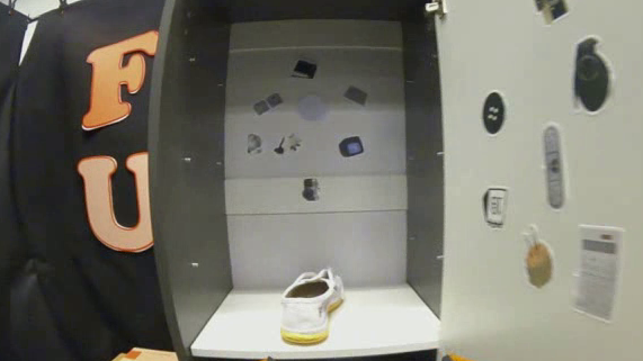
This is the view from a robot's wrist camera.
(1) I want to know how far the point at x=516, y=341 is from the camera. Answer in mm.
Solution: roughly 246 millimeters
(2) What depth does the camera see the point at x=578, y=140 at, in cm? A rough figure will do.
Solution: roughly 19 centimeters
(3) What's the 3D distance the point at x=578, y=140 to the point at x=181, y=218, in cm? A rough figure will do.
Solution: roughly 44 centimeters
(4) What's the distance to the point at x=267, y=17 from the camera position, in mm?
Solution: roughly 688 millimeters
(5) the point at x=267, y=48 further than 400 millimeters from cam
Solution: yes
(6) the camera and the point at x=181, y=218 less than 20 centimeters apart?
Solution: no
